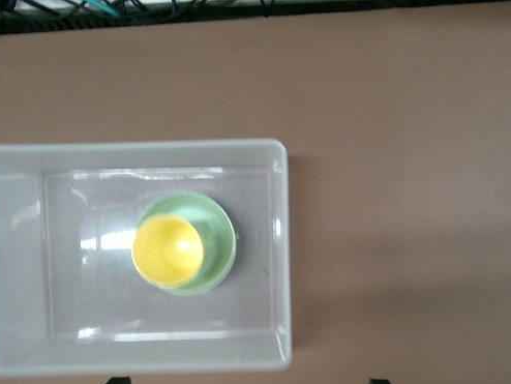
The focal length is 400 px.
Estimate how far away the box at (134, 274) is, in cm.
42.3
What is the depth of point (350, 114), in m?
0.514
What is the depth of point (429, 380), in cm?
52.9
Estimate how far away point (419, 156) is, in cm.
51.8
